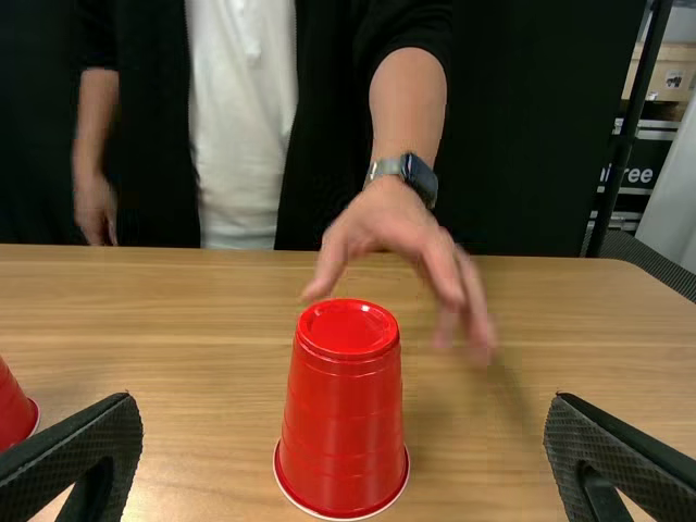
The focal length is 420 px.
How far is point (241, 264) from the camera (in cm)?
59.1
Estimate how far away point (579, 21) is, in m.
0.703
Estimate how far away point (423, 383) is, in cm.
38.0
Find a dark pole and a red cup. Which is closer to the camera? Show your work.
Dark pole: pixel (605, 209), depth ≈ 105.8 cm
Red cup: pixel (342, 457), depth ≈ 25.2 cm
Depths: 25.2 < 105.8
Closer to the camera: red cup
